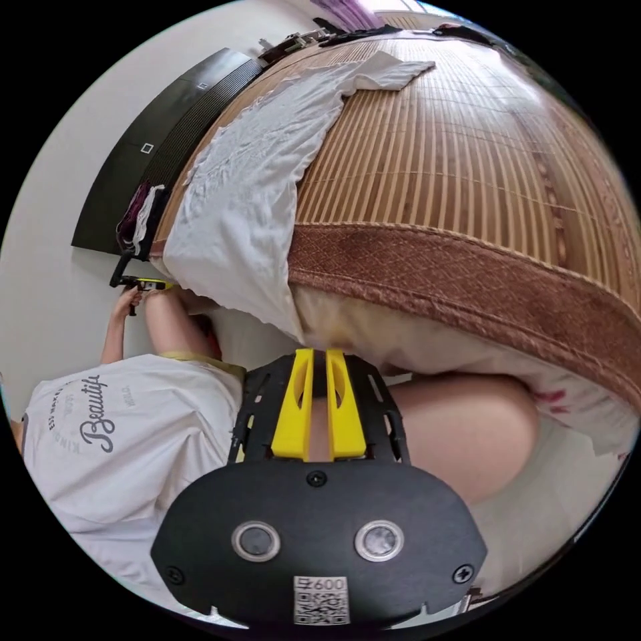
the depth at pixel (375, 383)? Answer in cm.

8.4 cm.

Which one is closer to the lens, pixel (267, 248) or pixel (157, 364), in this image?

Pixel (267, 248).

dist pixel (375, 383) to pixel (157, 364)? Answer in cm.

43.0 cm.

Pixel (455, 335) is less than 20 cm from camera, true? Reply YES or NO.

YES.

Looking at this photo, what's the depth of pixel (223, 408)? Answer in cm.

29.8 cm.

